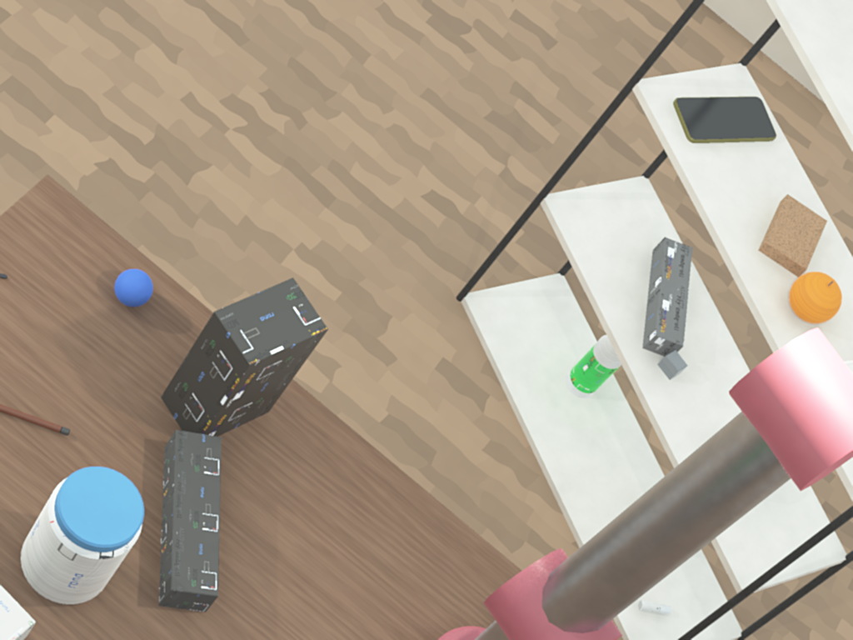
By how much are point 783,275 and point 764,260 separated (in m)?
0.032

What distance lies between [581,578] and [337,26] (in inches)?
70.69

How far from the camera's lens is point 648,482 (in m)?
3.241

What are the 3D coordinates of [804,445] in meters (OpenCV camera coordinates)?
(0.301, 0.100, 1.648)

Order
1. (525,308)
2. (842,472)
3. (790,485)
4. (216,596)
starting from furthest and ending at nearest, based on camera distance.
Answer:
(525,308) > (790,485) > (842,472) > (216,596)

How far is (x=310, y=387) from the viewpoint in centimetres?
309.5

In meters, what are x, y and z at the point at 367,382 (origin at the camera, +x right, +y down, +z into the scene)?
(-0.089, 0.094, 3.141)

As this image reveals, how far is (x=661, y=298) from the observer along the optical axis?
2.990 meters

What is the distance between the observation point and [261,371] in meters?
2.023

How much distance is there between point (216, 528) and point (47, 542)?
0.636ft

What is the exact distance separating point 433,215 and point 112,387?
130.3 cm

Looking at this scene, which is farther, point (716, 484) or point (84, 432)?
point (84, 432)

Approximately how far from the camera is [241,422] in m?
2.149

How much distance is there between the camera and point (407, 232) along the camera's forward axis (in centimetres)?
331.9

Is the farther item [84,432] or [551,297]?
[551,297]

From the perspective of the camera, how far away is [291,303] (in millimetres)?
2035

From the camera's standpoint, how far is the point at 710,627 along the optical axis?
123.98 inches
